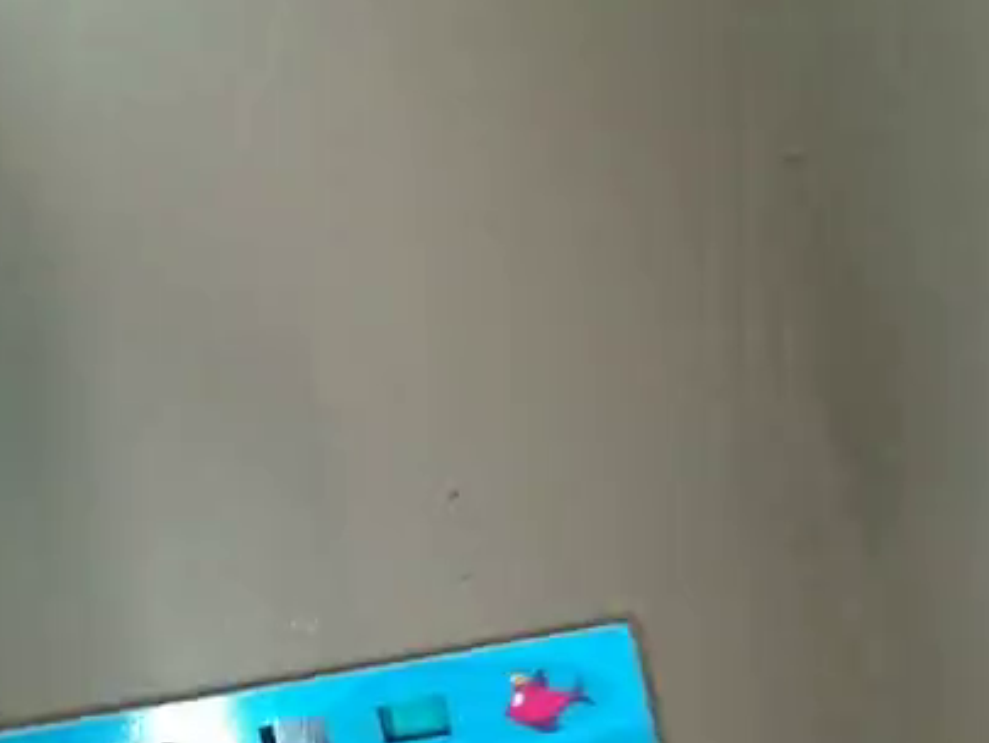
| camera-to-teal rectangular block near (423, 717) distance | 332mm |
